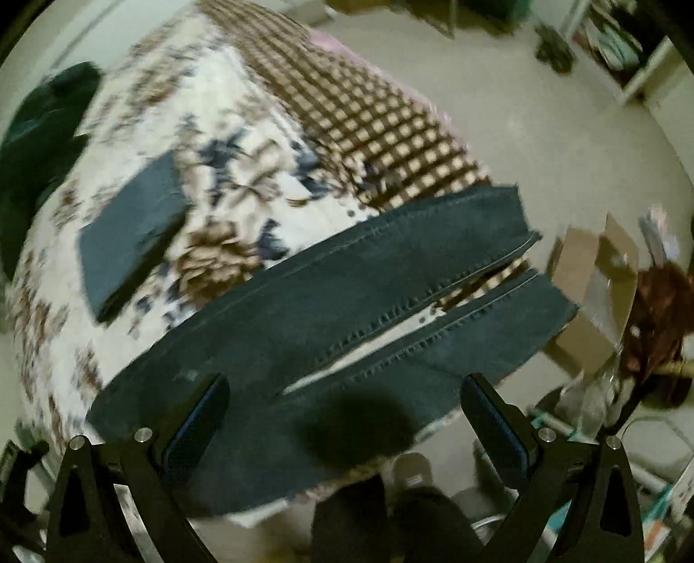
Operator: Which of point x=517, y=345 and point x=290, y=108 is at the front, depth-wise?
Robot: Point x=517, y=345, it seems.
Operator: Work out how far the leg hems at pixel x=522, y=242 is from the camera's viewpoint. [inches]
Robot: Approximately 10.7 inches.
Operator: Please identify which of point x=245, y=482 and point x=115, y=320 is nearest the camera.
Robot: Point x=245, y=482, by the look of it.
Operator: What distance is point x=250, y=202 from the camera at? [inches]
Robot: The camera is 12.4 inches from point x=250, y=202.
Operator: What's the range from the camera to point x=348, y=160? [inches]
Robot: That's 12.1 inches.
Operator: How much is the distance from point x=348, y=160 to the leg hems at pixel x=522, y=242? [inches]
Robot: That's roughly 9.0 inches.
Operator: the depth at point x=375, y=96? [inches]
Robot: I'd estimate 12.4 inches.
